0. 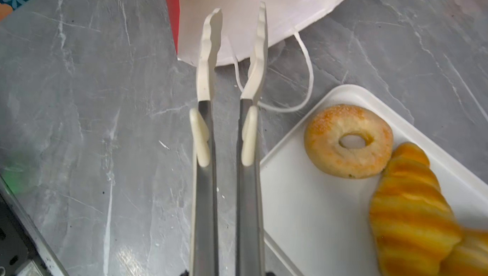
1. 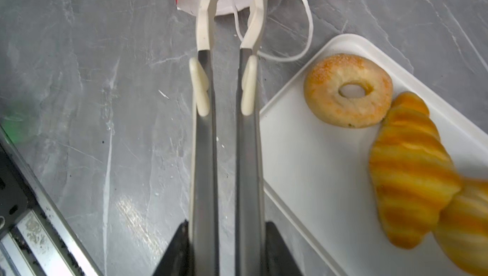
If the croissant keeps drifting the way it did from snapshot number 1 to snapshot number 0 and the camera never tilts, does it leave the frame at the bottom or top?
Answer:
bottom
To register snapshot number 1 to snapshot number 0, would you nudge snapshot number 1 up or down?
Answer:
down
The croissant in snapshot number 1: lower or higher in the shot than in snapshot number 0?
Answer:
higher
